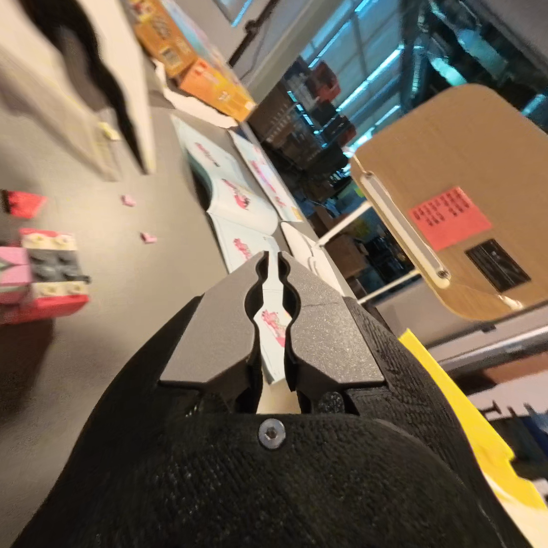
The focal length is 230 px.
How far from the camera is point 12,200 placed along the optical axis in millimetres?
124

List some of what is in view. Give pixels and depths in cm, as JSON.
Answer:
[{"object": "open booklet", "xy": [237, 207], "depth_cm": 29.5}, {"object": "model", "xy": [38, 278], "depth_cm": 8.9}, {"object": "red brick", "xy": [24, 201], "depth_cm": 12.9}]

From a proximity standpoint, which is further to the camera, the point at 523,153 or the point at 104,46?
the point at 523,153

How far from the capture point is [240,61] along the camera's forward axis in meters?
2.94

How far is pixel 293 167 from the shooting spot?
4487 millimetres

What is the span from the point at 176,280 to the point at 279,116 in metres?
4.06

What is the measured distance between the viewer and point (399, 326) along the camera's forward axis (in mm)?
3714

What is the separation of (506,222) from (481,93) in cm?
21.9

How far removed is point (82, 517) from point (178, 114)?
445mm

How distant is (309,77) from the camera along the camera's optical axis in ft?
10.75

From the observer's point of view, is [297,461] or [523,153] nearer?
[297,461]

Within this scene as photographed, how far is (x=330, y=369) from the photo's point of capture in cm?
6.8

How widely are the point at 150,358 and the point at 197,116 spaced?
466mm

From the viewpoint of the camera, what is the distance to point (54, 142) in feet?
0.55

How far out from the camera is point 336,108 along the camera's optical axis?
4.83m

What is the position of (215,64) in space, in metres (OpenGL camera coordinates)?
(-0.116, 0.414, -0.454)

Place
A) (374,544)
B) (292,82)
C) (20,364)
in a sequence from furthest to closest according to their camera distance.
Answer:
(292,82), (20,364), (374,544)

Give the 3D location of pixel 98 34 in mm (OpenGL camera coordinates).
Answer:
(-82, 111, -107)
